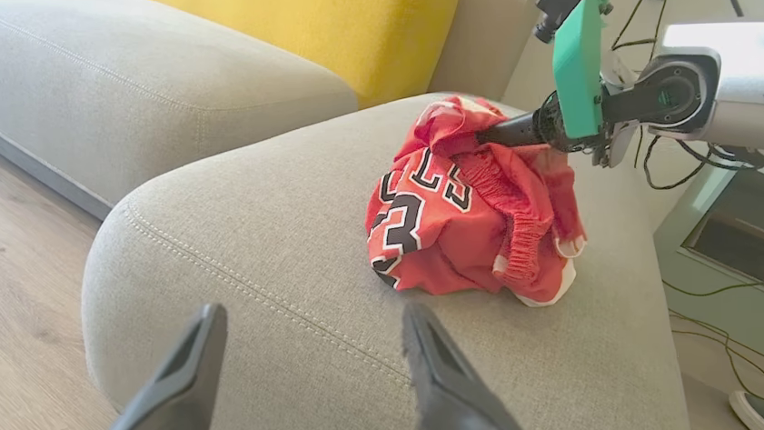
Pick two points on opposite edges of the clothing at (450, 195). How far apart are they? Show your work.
True size ≈ 15.7 cm
Endpoints: (375, 187), (577, 209)
Size in the image = sqrt((577 - 375)^2 + (209 - 187)^2) = 203 px
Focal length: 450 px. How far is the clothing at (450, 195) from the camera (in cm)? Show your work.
Distance from the camera = focal length * true size / size in the image = 450 * 15.7 / 203 = 34.8 cm
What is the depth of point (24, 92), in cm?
80.2
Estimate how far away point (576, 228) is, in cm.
33.8
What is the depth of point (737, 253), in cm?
112.4
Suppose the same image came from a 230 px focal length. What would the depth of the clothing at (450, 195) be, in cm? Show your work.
Distance from the camera = focal length * true size / size in the image = 230 * 15.7 / 203 = 17.8 cm
